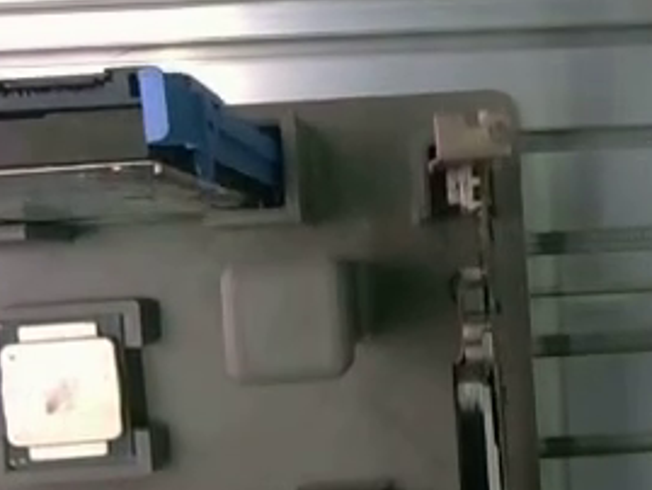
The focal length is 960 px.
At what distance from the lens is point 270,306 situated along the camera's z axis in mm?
228

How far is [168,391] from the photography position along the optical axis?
1.228 feet

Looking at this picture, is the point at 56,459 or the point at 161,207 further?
the point at 56,459

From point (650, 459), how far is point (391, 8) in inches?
7.98

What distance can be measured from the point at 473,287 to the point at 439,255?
7.0 centimetres

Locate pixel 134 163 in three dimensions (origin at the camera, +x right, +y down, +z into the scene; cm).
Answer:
(-4.1, -1.8, 22.3)

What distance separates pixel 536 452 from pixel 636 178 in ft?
0.372

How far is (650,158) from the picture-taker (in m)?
0.358

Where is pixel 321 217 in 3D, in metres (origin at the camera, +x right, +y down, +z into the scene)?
(-0.001, -0.010, 0.369)

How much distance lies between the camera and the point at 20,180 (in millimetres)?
234

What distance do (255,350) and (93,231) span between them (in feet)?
0.551

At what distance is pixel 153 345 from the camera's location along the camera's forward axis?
375 millimetres

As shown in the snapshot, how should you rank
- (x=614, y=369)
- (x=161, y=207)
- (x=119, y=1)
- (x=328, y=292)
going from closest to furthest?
(x=328, y=292) → (x=161, y=207) → (x=614, y=369) → (x=119, y=1)

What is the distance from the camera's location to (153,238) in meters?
0.376

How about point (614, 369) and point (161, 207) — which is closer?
point (161, 207)

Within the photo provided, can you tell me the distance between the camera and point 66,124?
225mm

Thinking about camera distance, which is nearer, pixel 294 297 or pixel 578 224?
pixel 294 297

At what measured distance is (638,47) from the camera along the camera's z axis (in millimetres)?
359

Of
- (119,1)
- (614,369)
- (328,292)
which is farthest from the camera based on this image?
(119,1)

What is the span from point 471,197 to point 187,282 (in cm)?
13.4

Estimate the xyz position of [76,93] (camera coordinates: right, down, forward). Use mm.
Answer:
(-55, -34, 227)

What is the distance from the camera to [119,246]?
37.7 cm

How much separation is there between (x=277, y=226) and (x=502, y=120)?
0.480 feet
